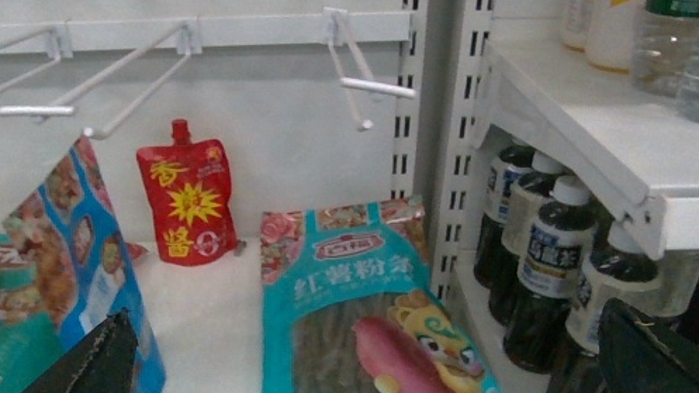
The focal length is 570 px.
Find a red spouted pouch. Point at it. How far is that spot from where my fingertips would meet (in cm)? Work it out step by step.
Where the fingertips would meet: pixel (360, 338), depth ≈ 10.0 cm
Red spouted pouch: pixel (184, 175), depth ≈ 62.7 cm
Ahead = object depth - fingertip depth = 62.7 - 10.0 = 52.7 cm
Right of the fingertips ≈ -14.8 cm
Down from the fingertips ≈ -6.1 cm
Distance = √(ahead² + right² + down²) = √(52.7² + (-14.8)² + (-6.1)²) = 55.1 cm
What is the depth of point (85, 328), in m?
0.40
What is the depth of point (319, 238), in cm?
66.0
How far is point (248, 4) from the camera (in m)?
0.58
